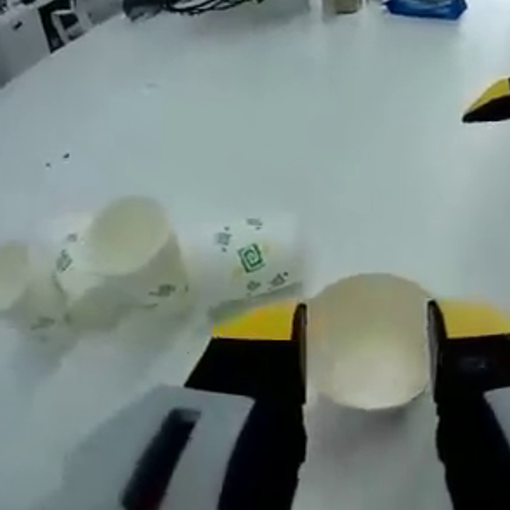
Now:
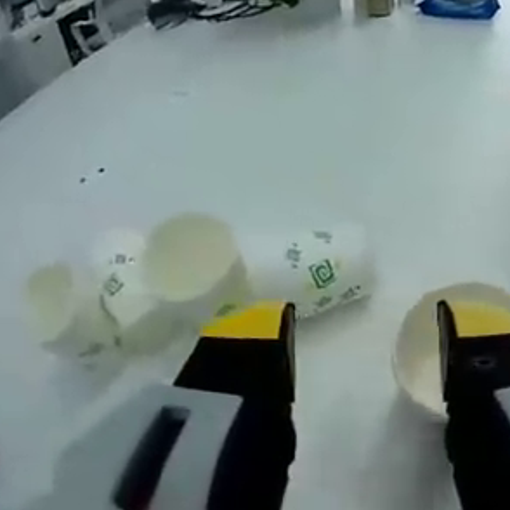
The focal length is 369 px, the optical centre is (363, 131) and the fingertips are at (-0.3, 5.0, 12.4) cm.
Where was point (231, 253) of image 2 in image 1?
[165, 233]
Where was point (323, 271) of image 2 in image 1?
[251, 255]
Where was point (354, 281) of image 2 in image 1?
[282, 268]
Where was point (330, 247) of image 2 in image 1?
[260, 233]
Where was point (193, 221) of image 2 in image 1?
[134, 202]
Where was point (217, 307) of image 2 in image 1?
[156, 286]
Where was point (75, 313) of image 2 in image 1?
[27, 287]
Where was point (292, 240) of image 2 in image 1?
[225, 224]
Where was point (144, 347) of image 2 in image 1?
[94, 323]
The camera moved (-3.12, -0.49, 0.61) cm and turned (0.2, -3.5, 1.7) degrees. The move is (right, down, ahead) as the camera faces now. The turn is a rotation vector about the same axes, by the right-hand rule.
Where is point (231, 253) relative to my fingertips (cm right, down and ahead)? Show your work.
In image 1: (165, 233)
Lens distortion: too large to triangulate
Estimated depth ≈ 21.0 cm
Right of the camera ≈ -8.2 cm
Down from the camera ≈ 7.6 cm
Offset = (right, down, depth) - fingertips = (-8.2, 7.6, 21.0) - (-0.3, 5.0, 12.4) = (-7.9, 2.6, 8.6) cm
Between the fingers? no
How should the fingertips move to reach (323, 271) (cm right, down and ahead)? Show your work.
In image 1: (251, 255)
Lens distortion: too large to triangulate
Estimated depth ≈ 22.9 cm
Right of the camera ≈ -2.6 cm
Down from the camera ≈ 9.2 cm
Offset = (right, down, depth) - fingertips = (-2.6, 9.2, 22.9) - (-0.3, 5.0, 12.4) = (-2.3, 4.2, 10.5) cm
Between the fingers? no
